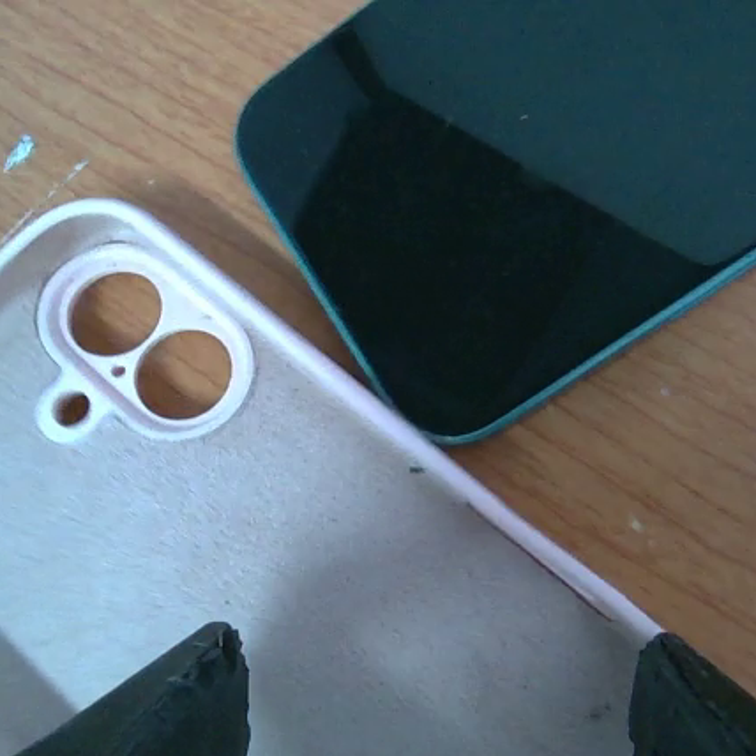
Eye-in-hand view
Q: In the wrist camera image, what side-to-side and up-down translation aligns the tool tip with the pale phone case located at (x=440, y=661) in m? Return JSON. Use signs: + is right and down.
A: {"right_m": -0.001, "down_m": 0.012}
Q: Along the approach vector, what's the offset from the TCP to the pale phone case in m? Return JSON.
A: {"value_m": 0.010}
